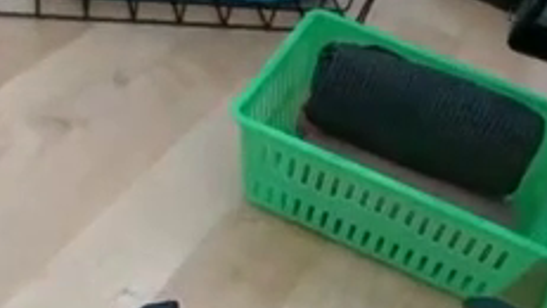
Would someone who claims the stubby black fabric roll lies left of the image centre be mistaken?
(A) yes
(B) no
(A)
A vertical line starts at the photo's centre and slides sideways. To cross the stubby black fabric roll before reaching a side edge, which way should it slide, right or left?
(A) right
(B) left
(A)
